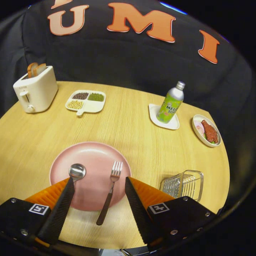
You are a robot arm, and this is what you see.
closer to camera (the white toaster at pixel column 36, row 90 vs the fork at pixel column 111, row 188) - The fork
closer to camera (the wooden table at pixel column 29, row 142 vs the white coaster at pixel column 173, row 126) - The wooden table
closer to camera (the green bottle at pixel column 171, row 103 vs the spoon at pixel column 77, row 171) - The spoon
closer to camera (the spot at column 32, row 73 vs the spot at column 73, row 70) - The spot at column 32, row 73
closer to camera (the spot at column 21, row 118 vs the spot at column 41, row 60) - The spot at column 21, row 118
closer to camera (the spot at column 70, row 132 vs the pink plate at pixel column 92, row 160) - The pink plate at pixel column 92, row 160
point-to-point distance the wooden table at pixel column 29, row 142–the green bottle at pixel column 171, row 103 - 21.1 inches
distance camera to the spot at column 188, row 101 - 29.7 inches
